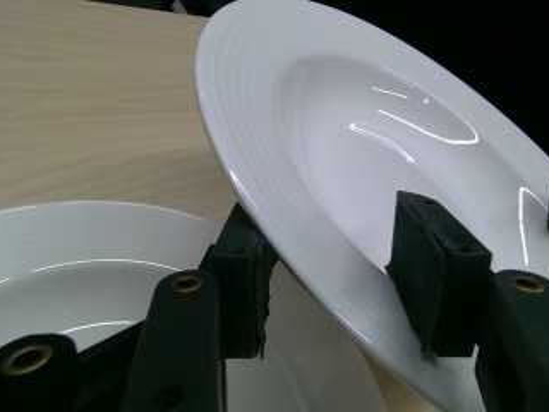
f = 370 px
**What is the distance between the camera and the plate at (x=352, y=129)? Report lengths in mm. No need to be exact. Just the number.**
182

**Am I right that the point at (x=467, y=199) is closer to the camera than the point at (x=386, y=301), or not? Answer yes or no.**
No

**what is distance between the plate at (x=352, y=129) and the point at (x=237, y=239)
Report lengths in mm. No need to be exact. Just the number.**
120

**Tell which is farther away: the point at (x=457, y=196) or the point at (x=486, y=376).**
point at (x=457, y=196)

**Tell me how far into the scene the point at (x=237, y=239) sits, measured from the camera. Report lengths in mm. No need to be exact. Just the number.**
82

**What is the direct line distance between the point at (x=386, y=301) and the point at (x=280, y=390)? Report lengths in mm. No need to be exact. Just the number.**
101

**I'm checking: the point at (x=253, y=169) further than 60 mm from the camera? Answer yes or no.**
Yes

